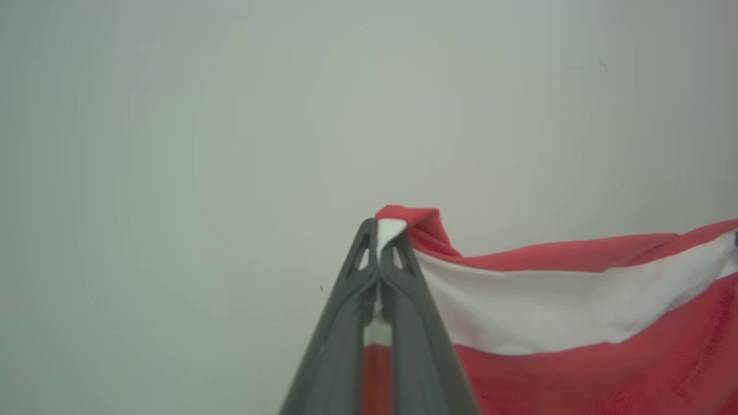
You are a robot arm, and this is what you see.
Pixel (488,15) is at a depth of 20.0 inches.
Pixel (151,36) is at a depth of 15.2 inches.
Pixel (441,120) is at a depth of 19.8 inches.
